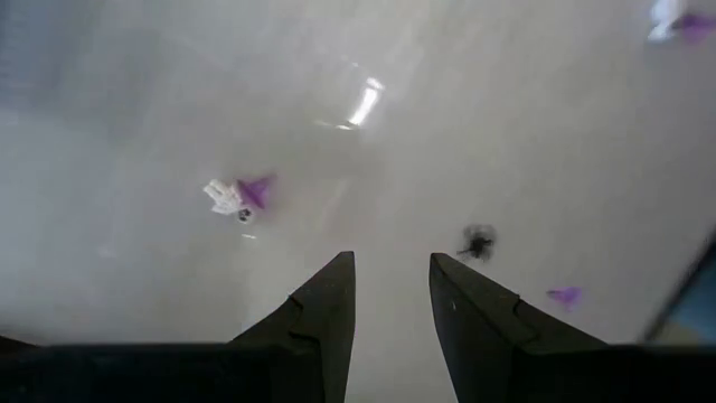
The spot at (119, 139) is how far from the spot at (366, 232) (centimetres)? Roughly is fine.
16 centimeters

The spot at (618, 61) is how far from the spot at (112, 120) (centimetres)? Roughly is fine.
34 centimeters

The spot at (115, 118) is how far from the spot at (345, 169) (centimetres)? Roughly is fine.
14 centimeters

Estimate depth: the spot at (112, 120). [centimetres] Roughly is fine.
21 centimeters

